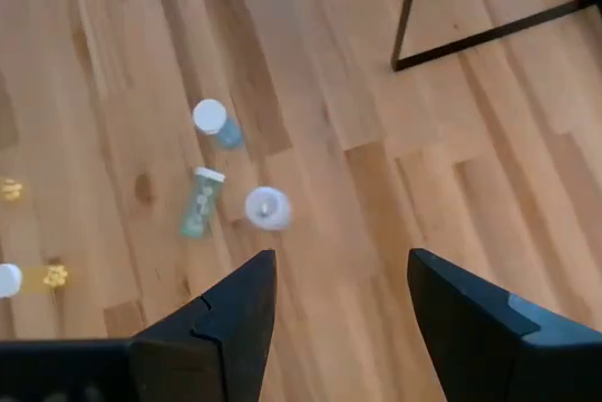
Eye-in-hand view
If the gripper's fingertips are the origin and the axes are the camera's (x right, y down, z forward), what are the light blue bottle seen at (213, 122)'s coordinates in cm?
(-9.3, -8.3, 18.5)
